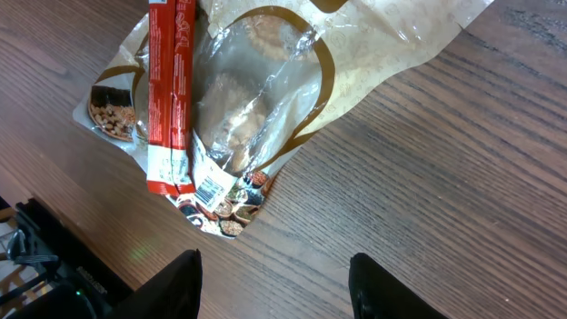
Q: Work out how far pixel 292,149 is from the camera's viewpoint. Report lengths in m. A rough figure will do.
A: Roughly 0.18 m.
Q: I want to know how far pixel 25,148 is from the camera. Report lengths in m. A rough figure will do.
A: 0.35 m.
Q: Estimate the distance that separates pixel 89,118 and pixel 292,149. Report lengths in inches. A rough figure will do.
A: I get 6 in.
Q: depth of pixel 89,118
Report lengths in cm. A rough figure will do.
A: Looks like 21 cm.
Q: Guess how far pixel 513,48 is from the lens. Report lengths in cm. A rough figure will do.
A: Estimated at 13 cm.
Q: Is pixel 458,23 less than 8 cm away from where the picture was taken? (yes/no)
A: no
